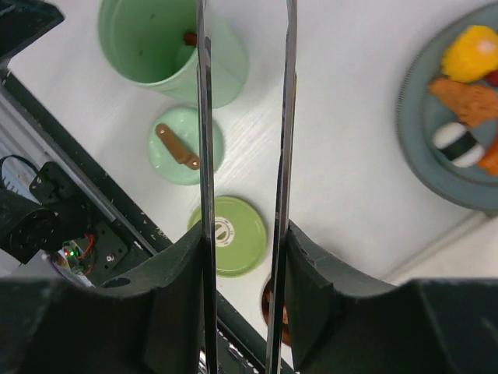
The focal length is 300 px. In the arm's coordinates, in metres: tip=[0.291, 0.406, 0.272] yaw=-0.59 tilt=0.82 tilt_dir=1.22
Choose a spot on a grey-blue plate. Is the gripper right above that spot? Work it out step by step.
Grey-blue plate: pixel (412, 132)
Going straight down, the gripper lands at: (294, 182)
Gap right in the image ≈ 0.135 m
Gap up in the image ≈ 0.060 m
Image right, in the arm's axes = (cos(yaw), sin(yaw)) = (cos(-0.59), sin(-0.59)) = (0.831, -0.556)
Image up, in the arm's axes = (-sin(yaw), cos(yaw)) = (0.556, 0.831)
Move = gap right * image right + gap up * image up = 0.135 * (0.831, -0.556) + 0.060 * (0.556, 0.831) = (0.146, -0.025) m
New position = tip + move = (0.291, 0.406) + (0.146, -0.025) = (0.437, 0.381) m
Length of the move = sqrt(0.146^2 + (-0.025)^2) = 0.148 m
Lined up (within 0.02 m)? 0.148 >= 0.02, so no
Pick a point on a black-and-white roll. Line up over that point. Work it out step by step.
Black-and-white roll: pixel (459, 143)
Going straight down, the gripper lands at: (294, 182)
Gap right in the image ≈ 0.177 m
Gap up in the image ≈ 0.047 m
Image right, in the arm's axes = (cos(yaw), sin(yaw)) = (cos(-0.59), sin(-0.59)) = (0.831, -0.556)
Image up, in the arm's axes = (-sin(yaw), cos(yaw)) = (0.556, 0.831)
Move = gap right * image right + gap up * image up = 0.177 * (0.831, -0.556) + 0.047 * (0.556, 0.831) = (0.173, -0.059) m
New position = tip + move = (0.291, 0.406) + (0.173, -0.059) = (0.464, 0.347) m
Length of the move = sqrt(0.173^2 + (-0.059)^2) = 0.183 m
Lined up before moving (within 0.02 m)? 0.183 >= 0.02, so no
